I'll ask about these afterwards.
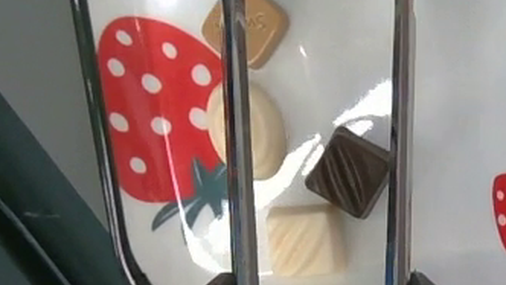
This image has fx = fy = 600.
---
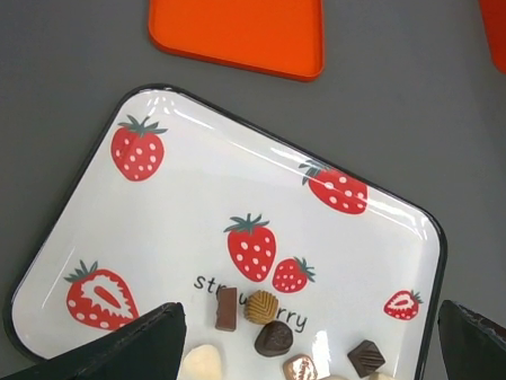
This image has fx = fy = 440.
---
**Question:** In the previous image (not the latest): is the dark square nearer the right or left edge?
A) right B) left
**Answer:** A

